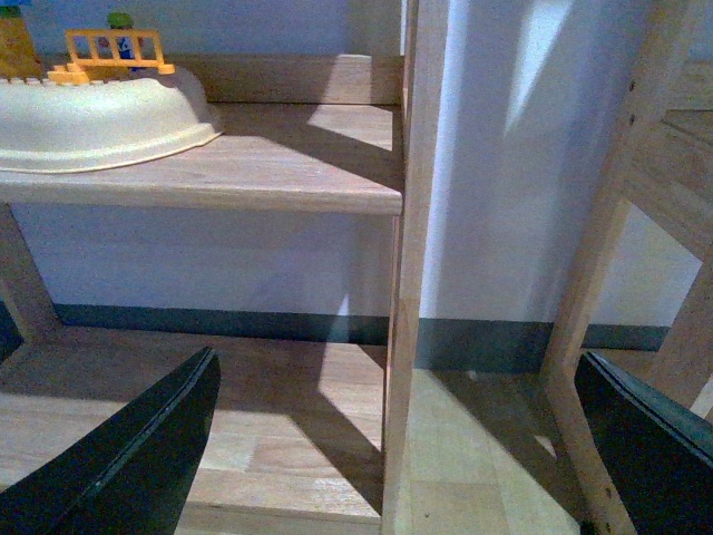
gripper approach offset of the shelf post located at (406, 280): 21.0cm
in-plane offset from the gripper axis to the cream basin located at (100, 116): left 19.9cm, up 0.7cm
the shelf post located at (406, 280) lateral displacement from the gripper axis: right 2.9cm
end effector approach distance the cream basin located at (100, 116): 26.6cm
